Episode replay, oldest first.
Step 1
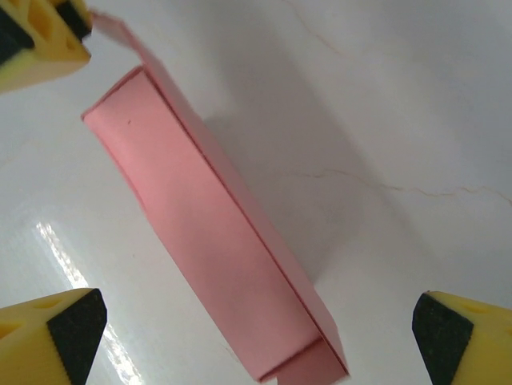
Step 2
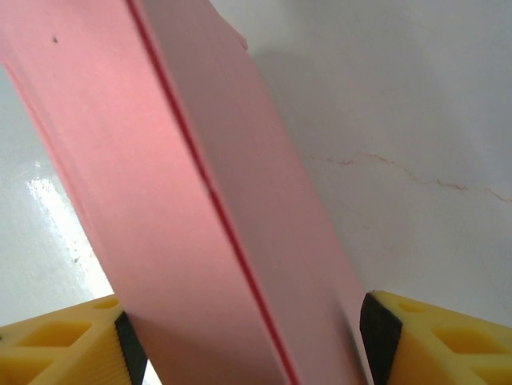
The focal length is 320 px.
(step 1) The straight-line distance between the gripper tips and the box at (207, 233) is 5 cm.
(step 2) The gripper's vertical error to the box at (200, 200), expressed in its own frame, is 4 cm up.
